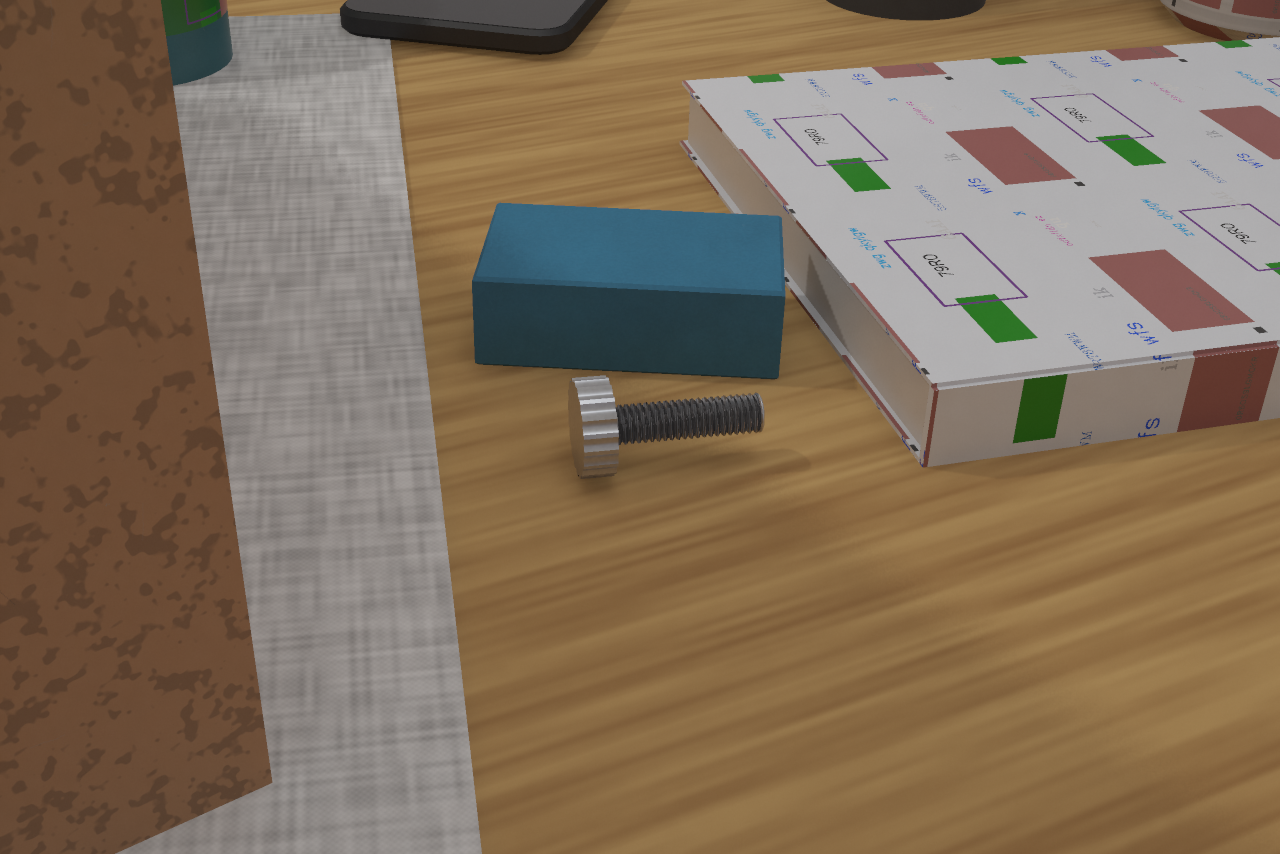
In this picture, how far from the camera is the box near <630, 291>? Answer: approximately 32.0 cm
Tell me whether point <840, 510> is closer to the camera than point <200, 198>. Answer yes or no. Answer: yes
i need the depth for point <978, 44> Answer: approximately 51.7 cm
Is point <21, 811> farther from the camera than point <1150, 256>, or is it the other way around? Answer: point <1150, 256>
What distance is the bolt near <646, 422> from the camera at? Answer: approximately 29.3 cm
